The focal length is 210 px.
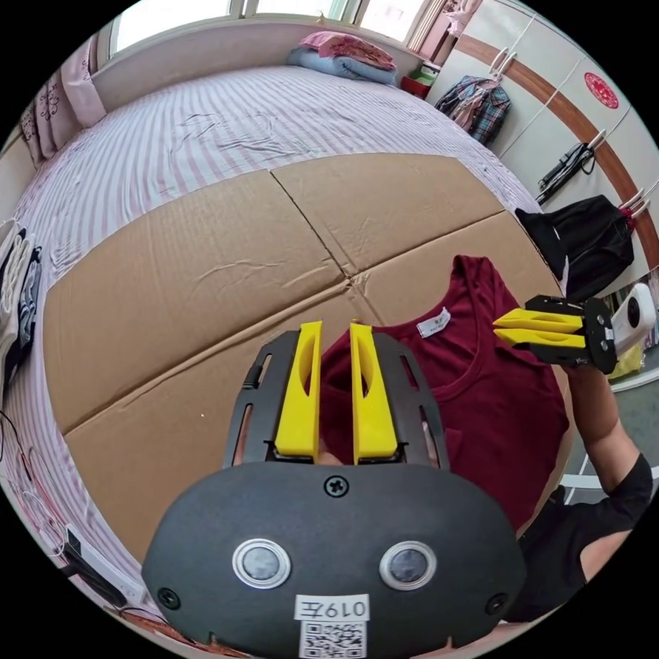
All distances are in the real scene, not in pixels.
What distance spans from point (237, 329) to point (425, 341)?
0.295m

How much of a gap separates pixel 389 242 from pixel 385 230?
31 millimetres

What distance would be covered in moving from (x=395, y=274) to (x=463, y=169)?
0.758 m

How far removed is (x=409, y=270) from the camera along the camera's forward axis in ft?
1.209

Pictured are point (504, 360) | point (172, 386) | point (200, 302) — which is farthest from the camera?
point (504, 360)

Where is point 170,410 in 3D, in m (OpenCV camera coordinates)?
(-0.221, 0.114, 0.227)

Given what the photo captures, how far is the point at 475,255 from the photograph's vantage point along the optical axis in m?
0.432

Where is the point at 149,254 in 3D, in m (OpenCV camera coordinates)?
(-0.322, -0.130, 0.273)

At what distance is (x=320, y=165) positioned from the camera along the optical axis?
16.28 inches

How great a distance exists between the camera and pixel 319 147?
0.454 meters

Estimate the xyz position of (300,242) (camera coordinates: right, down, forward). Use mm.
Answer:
(-50, -150, 338)

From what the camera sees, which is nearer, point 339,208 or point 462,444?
point 462,444

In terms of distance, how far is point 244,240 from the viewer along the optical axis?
31.8 centimetres

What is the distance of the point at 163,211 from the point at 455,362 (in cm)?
63.3

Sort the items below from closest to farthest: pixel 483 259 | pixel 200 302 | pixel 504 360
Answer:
pixel 200 302
pixel 504 360
pixel 483 259

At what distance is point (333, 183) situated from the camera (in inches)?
15.74

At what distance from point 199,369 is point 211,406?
5.3 cm

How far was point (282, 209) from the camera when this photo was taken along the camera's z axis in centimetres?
35.2

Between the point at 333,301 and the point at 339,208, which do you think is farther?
the point at 339,208

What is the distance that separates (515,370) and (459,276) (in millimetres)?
247

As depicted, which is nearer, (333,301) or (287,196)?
(333,301)

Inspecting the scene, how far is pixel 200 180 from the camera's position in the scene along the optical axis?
0.345 meters

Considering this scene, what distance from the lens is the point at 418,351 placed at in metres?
0.315
